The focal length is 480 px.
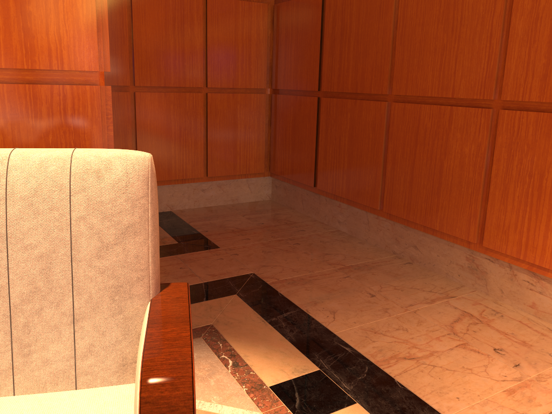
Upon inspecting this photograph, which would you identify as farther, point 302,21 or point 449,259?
point 302,21

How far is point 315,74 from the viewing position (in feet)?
12.7

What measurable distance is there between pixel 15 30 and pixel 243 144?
9.81ft

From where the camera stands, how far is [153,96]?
3966 mm

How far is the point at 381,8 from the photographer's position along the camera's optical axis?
3173mm

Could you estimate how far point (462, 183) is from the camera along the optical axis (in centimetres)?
274

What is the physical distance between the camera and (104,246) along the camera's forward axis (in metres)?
1.21

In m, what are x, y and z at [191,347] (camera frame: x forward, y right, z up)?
(1.01, -0.18, -0.34)

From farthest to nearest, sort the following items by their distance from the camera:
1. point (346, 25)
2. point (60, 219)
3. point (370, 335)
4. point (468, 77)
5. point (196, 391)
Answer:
point (346, 25) > point (468, 77) > point (370, 335) > point (196, 391) > point (60, 219)

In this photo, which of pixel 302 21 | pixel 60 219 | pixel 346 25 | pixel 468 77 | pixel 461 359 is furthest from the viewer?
pixel 302 21

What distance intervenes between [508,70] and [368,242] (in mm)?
1597

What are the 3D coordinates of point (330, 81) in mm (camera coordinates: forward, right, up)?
(3719, 426, 827)

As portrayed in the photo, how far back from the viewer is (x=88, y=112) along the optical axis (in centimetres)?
169

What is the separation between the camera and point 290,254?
328cm

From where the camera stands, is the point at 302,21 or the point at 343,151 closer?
the point at 343,151

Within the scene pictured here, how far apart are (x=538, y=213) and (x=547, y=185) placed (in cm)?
15

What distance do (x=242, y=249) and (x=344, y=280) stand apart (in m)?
0.81

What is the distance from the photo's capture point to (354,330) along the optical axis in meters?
2.29

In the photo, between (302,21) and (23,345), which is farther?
(302,21)

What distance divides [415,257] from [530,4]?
163cm

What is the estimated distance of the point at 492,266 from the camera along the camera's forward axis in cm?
267

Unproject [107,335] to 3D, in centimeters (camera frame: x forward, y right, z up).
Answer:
(123, -43, -38)

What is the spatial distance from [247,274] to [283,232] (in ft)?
2.93
